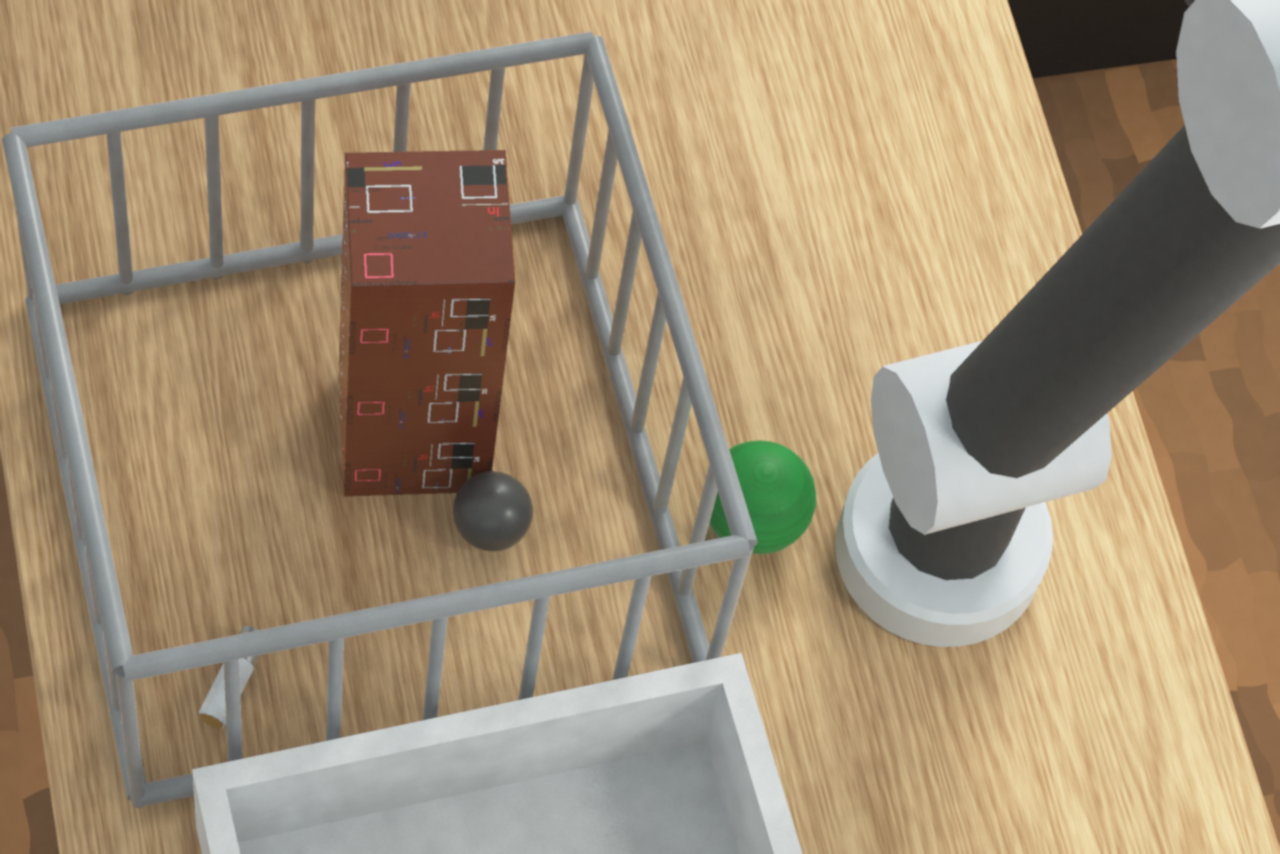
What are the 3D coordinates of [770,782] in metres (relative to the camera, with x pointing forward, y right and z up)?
(1.492, 0.060, -0.163)

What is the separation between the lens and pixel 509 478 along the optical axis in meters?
1.60

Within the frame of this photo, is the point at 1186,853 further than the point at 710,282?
No

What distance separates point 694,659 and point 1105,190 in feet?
4.31

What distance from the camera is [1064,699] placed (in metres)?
1.61

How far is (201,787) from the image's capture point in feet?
4.80

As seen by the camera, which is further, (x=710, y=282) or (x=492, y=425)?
(x=710, y=282)

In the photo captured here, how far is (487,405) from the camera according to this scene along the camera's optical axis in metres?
1.55

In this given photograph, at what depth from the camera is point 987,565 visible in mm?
1590

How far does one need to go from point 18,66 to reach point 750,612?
0.49 metres

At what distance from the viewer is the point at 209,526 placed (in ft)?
5.27

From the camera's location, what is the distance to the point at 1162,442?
2.70 m

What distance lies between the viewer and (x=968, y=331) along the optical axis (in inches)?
66.95

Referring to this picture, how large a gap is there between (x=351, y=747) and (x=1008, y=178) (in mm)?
508

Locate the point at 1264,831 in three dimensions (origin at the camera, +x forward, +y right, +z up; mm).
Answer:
(1586, 305, -197)

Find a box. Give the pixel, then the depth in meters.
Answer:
(423, 318), 1.466 meters

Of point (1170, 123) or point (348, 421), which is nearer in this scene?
point (348, 421)

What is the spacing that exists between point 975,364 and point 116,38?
554 mm
